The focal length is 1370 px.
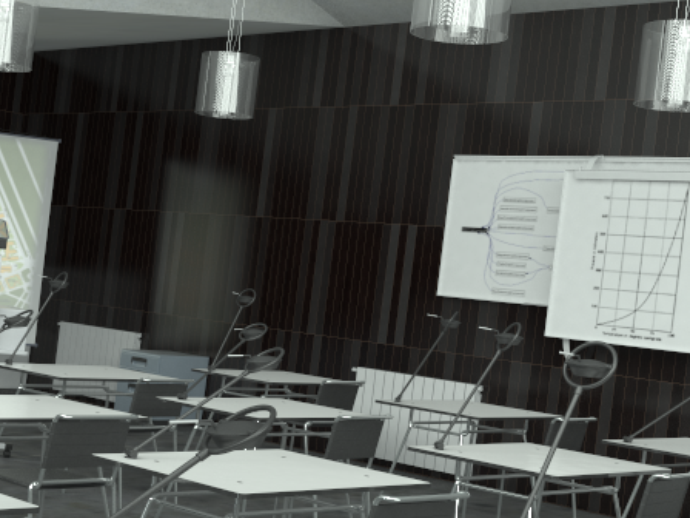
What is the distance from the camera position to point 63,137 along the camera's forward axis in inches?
499

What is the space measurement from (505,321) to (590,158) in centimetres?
122

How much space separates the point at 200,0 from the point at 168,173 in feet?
8.38

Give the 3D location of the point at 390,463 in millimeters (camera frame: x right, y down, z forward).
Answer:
(320, 1464, 9871)

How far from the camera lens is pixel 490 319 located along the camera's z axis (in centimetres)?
942

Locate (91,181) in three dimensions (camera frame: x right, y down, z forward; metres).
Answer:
(-2.31, -0.71, 12.34)

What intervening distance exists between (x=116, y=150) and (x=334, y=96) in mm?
2569

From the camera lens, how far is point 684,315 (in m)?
8.30

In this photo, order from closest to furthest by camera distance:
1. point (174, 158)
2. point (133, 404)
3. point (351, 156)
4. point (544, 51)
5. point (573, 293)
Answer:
point (133, 404) < point (573, 293) < point (544, 51) < point (351, 156) < point (174, 158)

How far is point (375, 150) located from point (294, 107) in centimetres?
93

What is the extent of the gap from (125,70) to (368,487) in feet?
27.9

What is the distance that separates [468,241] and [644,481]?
202cm

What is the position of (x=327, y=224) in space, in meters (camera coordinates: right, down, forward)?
(-0.14, -0.26, 10.46)

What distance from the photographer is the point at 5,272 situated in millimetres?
11467

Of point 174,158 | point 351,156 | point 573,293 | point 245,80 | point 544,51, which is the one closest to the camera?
point 245,80

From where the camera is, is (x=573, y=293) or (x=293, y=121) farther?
(x=293, y=121)

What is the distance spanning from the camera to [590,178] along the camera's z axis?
876 centimetres

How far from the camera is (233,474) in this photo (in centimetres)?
426

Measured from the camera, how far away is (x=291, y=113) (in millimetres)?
10822

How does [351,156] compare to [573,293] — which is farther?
[351,156]

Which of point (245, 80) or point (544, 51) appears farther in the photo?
point (544, 51)

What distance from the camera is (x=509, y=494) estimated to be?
5.42 m

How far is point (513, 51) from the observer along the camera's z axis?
955 cm
